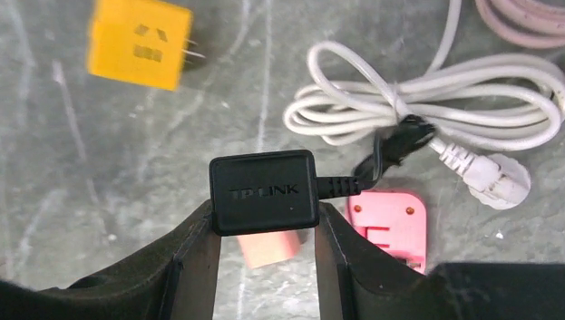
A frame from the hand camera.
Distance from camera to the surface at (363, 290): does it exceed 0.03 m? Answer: yes
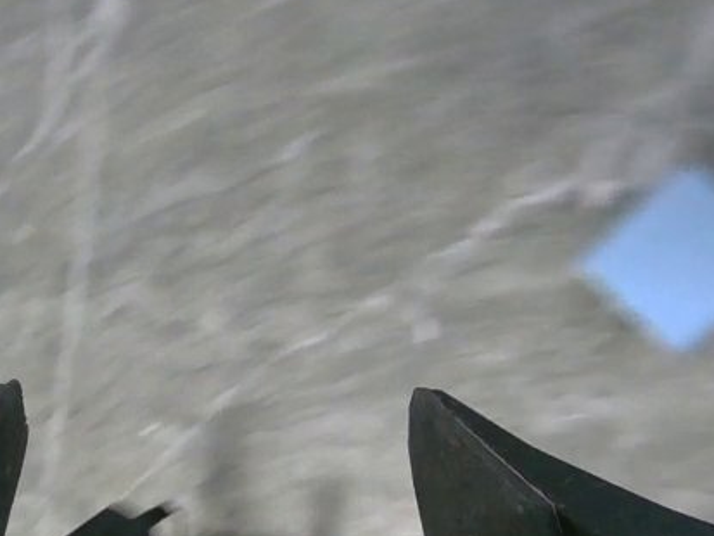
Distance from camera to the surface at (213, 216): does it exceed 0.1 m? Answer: yes
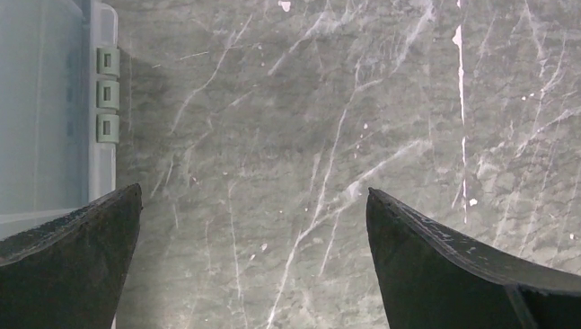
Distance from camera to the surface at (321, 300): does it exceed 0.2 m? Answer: yes
